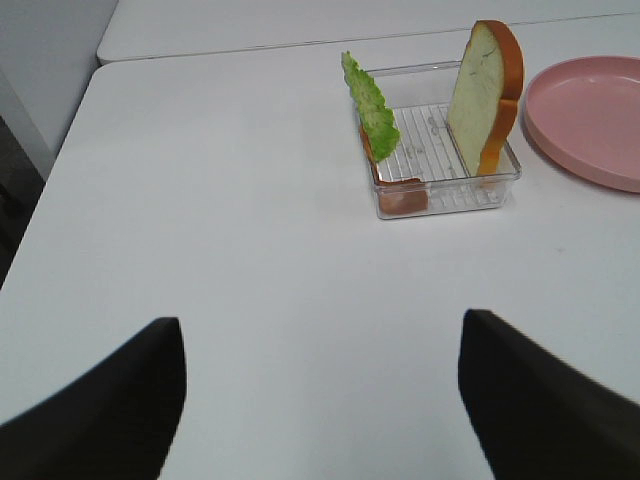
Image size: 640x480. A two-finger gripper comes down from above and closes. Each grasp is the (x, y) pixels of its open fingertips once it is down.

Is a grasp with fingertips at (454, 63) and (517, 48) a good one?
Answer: Yes

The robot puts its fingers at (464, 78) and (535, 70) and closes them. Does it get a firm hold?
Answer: Yes

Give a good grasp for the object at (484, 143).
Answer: [[453, 58], [523, 53]]

